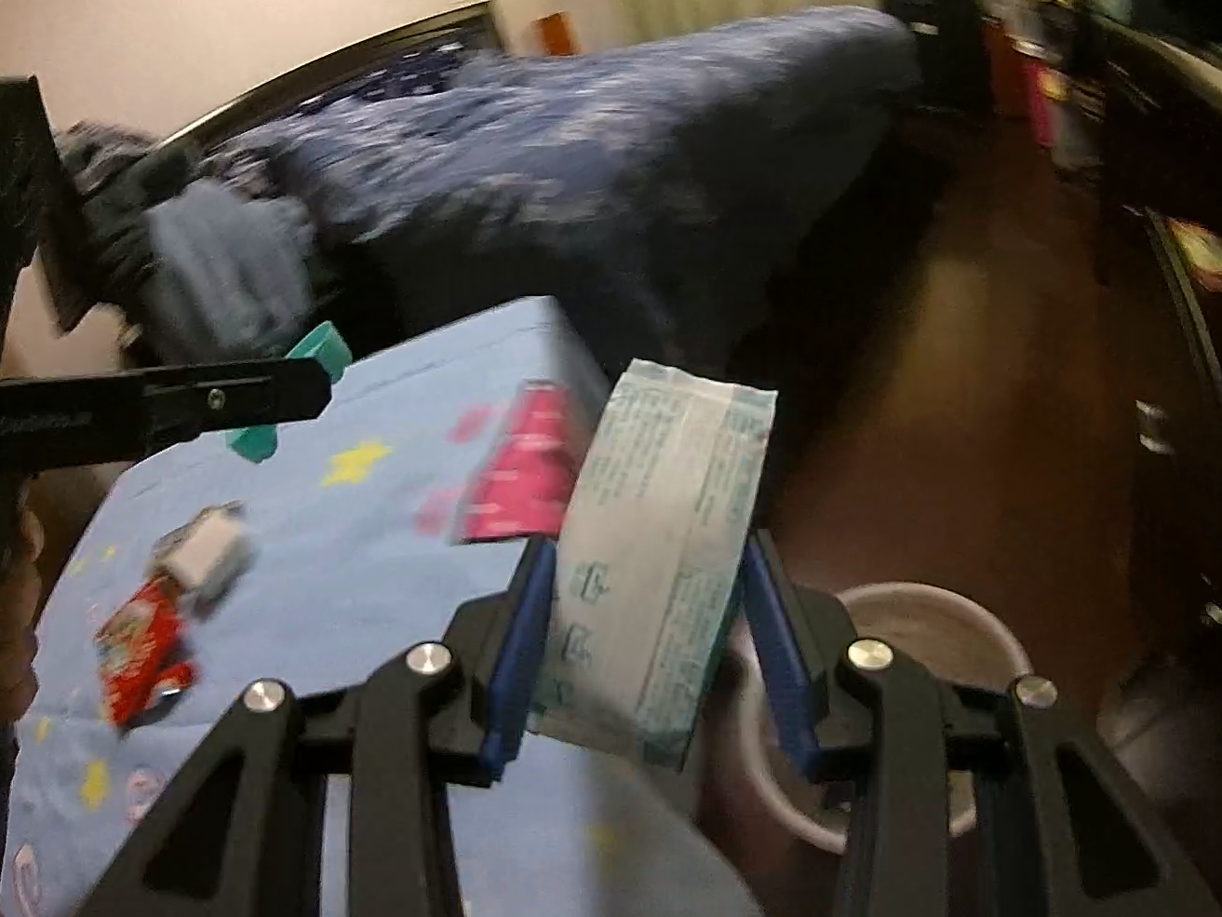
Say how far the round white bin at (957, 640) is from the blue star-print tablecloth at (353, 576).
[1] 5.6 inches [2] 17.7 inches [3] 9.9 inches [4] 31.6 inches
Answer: 2
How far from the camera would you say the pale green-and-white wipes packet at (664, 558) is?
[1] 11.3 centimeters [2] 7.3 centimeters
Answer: 1
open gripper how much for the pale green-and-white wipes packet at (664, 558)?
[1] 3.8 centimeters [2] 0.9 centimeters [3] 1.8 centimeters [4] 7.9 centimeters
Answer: 1
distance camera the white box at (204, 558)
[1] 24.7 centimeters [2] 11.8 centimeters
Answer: 1
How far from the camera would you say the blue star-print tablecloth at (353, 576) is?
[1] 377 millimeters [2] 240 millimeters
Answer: 2
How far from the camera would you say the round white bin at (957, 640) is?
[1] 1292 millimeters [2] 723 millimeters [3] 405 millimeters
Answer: 3
